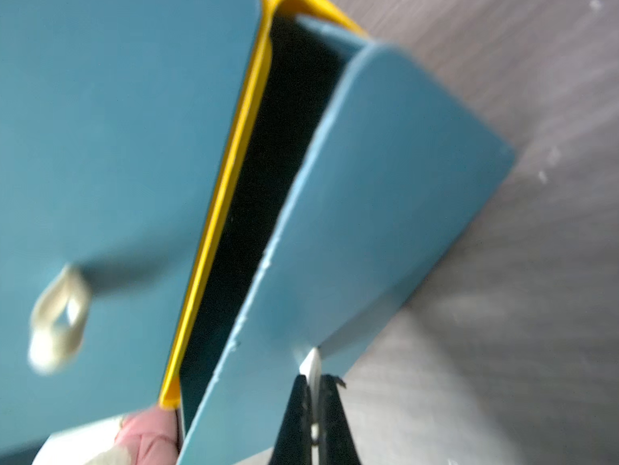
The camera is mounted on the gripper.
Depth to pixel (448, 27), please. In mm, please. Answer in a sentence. The camera is 110 mm from pixel (448, 27).
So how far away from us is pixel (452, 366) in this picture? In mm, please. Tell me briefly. Close to 99 mm.
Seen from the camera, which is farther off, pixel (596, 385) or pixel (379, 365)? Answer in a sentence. That would be pixel (379, 365).
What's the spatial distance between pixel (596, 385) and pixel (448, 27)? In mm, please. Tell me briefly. Approximately 126 mm.
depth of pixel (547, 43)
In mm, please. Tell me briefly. About 81 mm.
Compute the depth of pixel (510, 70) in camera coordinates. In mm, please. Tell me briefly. About 89 mm from the camera.
